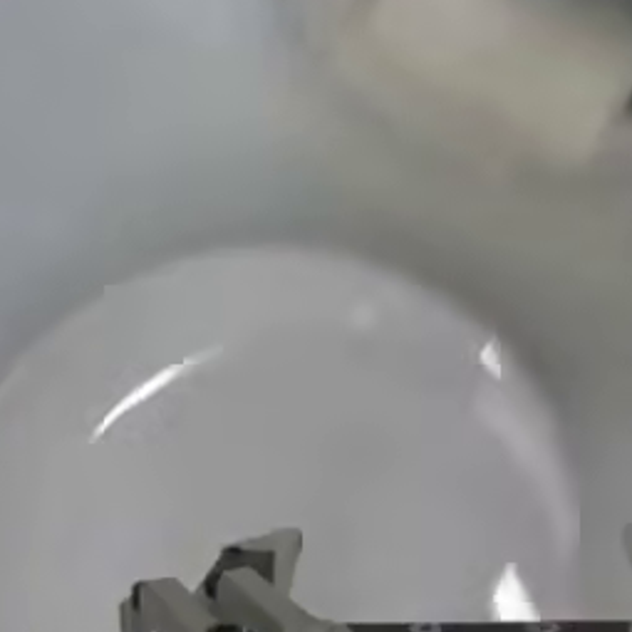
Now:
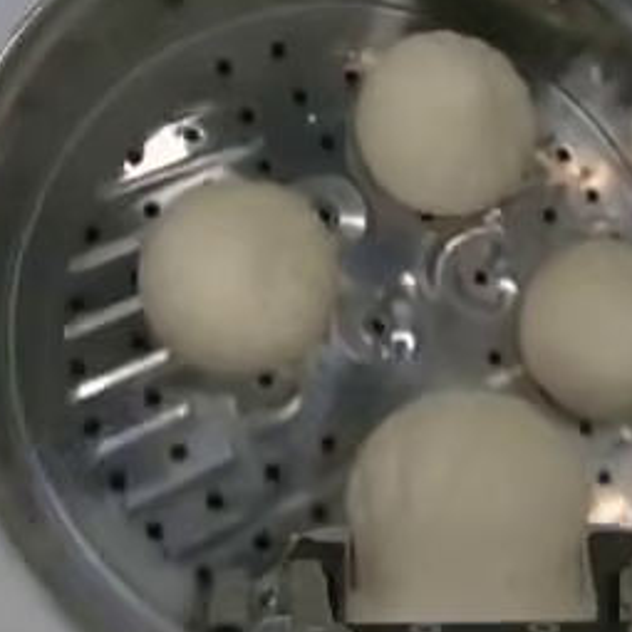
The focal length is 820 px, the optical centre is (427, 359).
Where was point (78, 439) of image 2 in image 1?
out of view
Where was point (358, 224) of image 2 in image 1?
out of view
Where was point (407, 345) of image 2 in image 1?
out of view
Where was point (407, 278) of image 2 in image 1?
out of view
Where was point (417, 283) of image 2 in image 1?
out of view
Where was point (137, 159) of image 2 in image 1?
out of view
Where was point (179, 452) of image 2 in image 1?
out of view
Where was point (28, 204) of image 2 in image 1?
out of view
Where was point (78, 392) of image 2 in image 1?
out of view
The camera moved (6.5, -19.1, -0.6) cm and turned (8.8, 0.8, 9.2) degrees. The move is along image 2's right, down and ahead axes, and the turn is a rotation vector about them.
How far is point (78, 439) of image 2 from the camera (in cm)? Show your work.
Same point in image 1: out of view, so can't triangulate
Depth: about 30.7 cm
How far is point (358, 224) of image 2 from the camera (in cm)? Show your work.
Same point in image 1: out of view, so can't triangulate
Depth: about 35.0 cm
